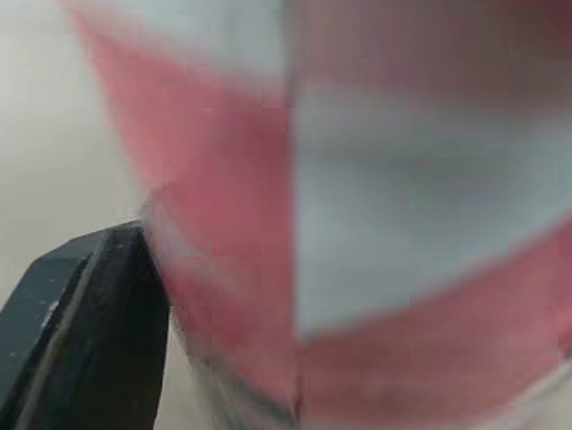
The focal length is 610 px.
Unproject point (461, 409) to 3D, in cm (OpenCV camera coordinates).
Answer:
(2.0, 2.2, 6.7)

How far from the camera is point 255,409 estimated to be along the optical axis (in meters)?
0.071

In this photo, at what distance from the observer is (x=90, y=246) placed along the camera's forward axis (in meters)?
0.077

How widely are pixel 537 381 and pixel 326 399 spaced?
28mm

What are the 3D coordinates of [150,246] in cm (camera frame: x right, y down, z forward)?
(-1.8, 0.4, 8.2)

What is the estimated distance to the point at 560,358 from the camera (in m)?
0.076

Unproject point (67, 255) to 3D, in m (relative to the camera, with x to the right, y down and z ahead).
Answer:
(-0.026, 0.005, 0.074)

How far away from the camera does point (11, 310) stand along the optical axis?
67mm

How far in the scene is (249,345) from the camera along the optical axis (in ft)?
0.215

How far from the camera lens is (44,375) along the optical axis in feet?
0.199

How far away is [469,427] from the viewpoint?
0.229ft

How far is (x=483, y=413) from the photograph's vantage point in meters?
0.069

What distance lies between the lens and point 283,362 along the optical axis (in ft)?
0.206
